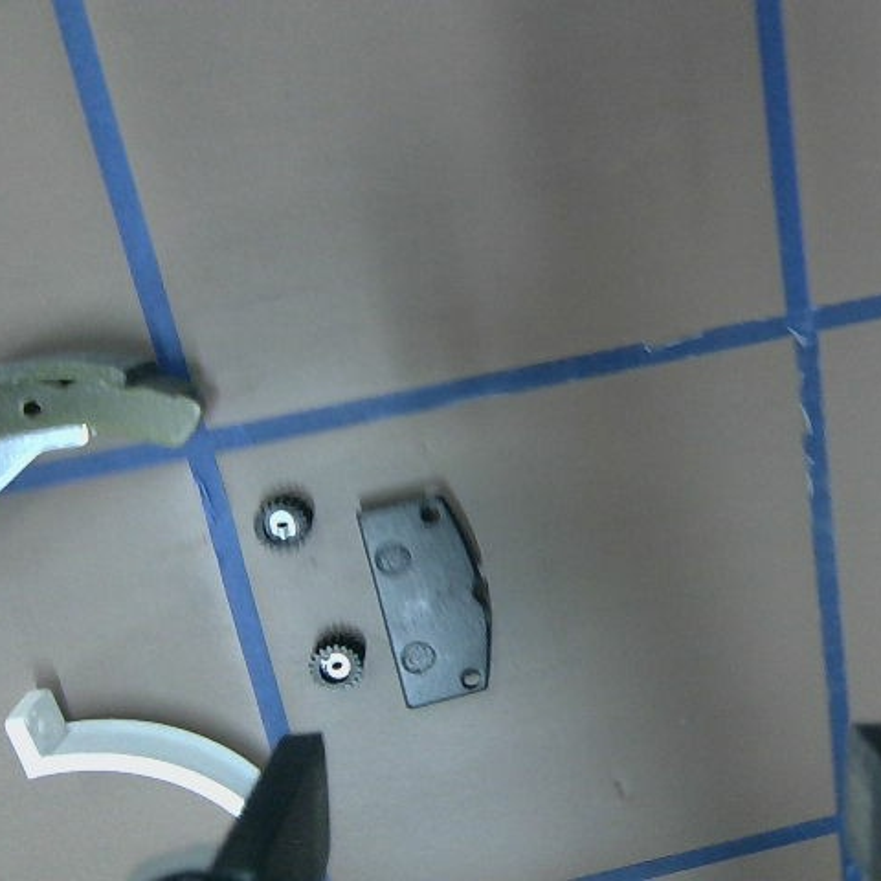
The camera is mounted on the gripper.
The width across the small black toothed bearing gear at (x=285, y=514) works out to 0.025 metres.
